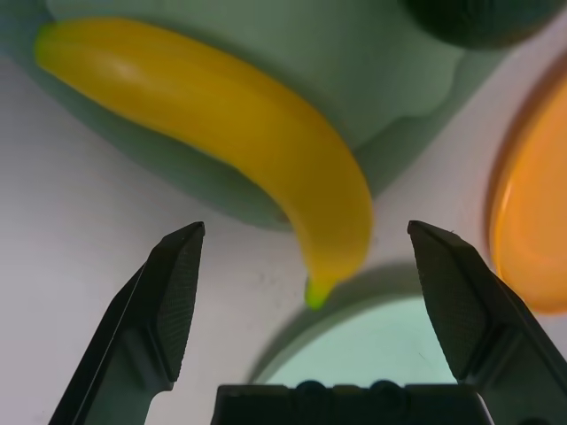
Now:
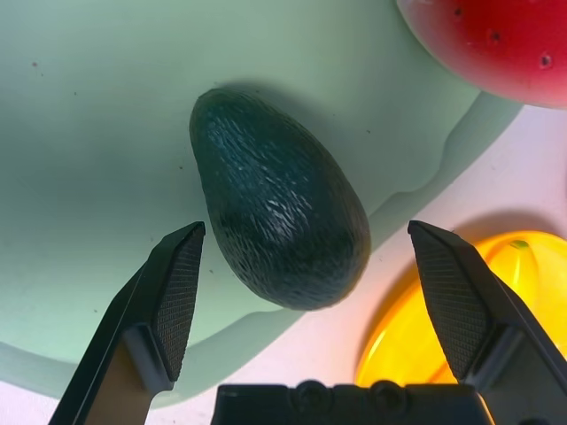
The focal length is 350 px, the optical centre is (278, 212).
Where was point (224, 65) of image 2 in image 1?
out of view
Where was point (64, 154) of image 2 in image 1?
out of view
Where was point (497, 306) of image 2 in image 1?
on the gripper
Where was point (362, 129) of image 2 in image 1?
out of view
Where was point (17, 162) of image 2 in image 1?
out of view
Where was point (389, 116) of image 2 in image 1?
out of view
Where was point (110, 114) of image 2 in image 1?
out of view
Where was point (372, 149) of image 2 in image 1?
out of view
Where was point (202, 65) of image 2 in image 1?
out of view
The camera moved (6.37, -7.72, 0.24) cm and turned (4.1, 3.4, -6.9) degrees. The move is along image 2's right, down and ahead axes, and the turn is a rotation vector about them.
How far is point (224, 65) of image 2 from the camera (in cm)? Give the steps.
In image 1: out of view, so can't triangulate
Depth ≈ 14.4 cm
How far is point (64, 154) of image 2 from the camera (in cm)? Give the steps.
In image 1: out of view, so can't triangulate
Depth ≈ 13.9 cm
